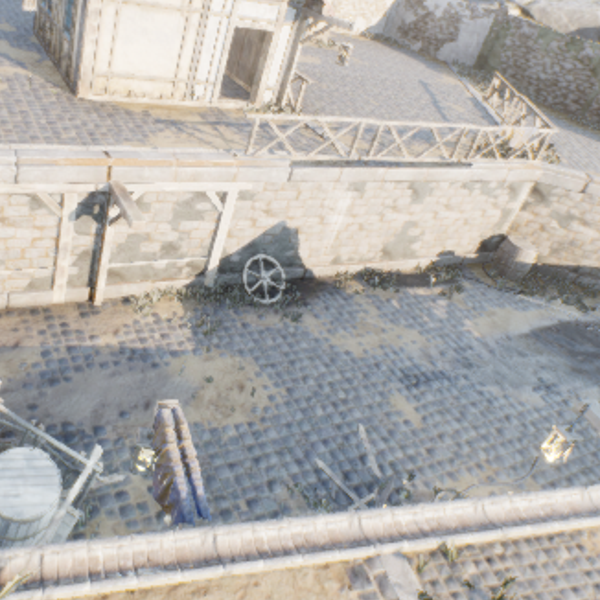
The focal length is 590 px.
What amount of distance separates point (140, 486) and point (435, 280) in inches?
441

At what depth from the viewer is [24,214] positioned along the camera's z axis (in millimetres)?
10512

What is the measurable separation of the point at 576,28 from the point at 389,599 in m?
30.3

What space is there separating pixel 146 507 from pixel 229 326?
4866 millimetres

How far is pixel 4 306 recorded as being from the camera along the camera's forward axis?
11.5 meters

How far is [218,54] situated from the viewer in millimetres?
14346

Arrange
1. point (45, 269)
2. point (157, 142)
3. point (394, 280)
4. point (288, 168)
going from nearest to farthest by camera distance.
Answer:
point (45, 269)
point (157, 142)
point (288, 168)
point (394, 280)

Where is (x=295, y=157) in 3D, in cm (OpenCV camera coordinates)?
(-13, -330, 1336)

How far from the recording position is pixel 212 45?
14096mm

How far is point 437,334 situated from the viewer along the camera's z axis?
1581 cm

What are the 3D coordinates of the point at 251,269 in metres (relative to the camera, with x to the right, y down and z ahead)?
(-1.27, -0.80, 14.80)

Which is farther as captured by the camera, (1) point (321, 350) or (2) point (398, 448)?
(1) point (321, 350)

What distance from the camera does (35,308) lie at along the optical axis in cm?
1181

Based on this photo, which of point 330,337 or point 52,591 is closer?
point 52,591

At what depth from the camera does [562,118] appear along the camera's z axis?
2567cm

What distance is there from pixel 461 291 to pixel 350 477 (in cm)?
822

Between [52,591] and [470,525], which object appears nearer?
[52,591]

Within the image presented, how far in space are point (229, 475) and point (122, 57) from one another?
31.4 feet

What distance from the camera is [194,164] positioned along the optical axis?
11859mm

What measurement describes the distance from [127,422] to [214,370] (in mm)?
2267

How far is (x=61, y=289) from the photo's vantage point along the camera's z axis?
1195 cm

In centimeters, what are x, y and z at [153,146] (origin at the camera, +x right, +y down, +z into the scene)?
(-316, -332, 1210)

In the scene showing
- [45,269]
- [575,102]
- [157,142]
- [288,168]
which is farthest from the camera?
[575,102]
